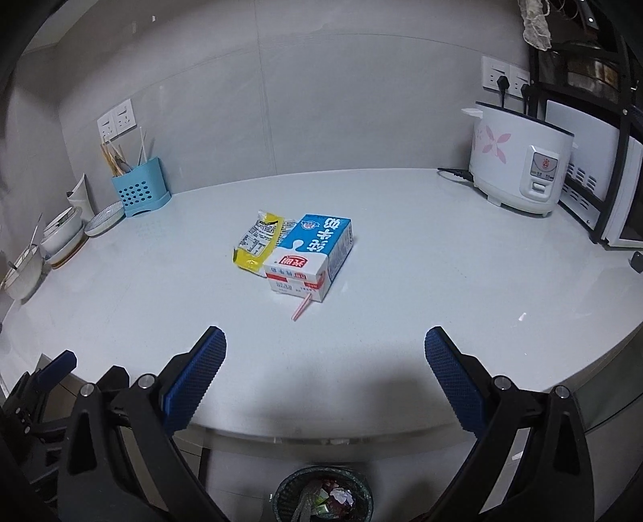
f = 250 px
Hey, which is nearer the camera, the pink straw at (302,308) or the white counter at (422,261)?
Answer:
The closer one is the pink straw.
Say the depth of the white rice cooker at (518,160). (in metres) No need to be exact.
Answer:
0.31 m from the camera.
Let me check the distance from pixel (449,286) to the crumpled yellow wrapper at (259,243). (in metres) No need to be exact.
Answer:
Roughly 0.25 m.
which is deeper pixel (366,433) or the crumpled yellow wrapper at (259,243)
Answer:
That would be the crumpled yellow wrapper at (259,243).
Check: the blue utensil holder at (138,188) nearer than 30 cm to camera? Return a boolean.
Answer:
False
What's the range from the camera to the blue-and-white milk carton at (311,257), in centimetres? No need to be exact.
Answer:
It's about 26 cm away.
